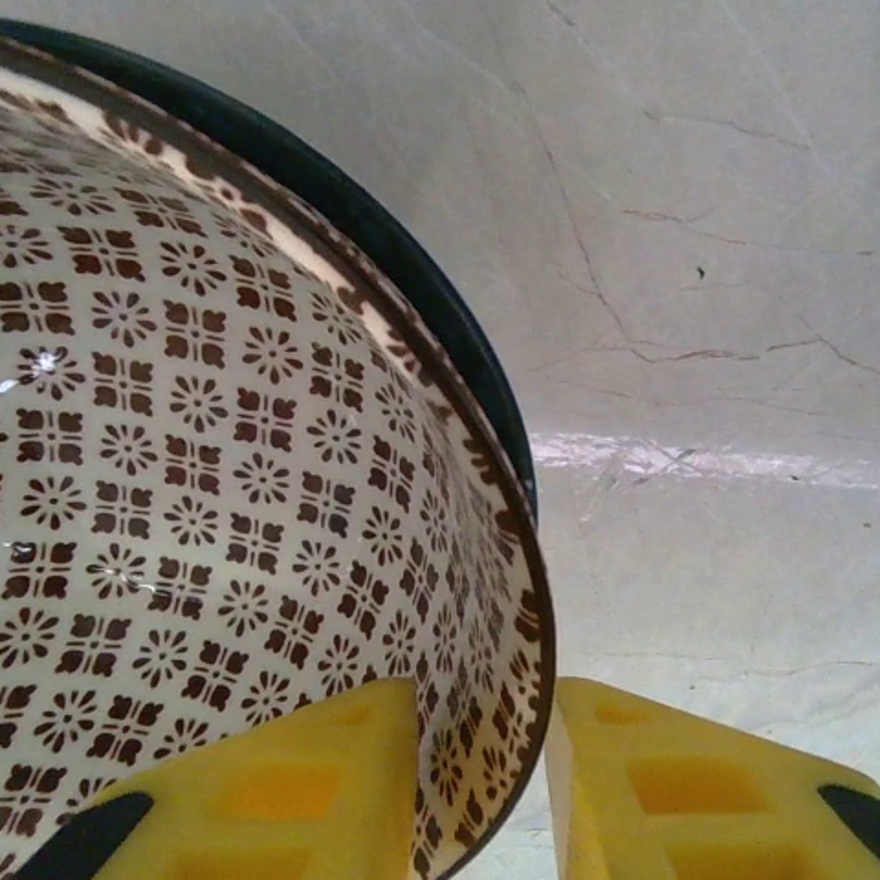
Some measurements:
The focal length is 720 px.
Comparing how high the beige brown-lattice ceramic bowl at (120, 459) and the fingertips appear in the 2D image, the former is higher.
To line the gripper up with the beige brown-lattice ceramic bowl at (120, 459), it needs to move 0.06 meters left.
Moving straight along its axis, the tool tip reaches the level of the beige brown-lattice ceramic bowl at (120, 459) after 0.04 meters.
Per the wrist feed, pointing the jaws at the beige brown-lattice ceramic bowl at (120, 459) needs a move up.
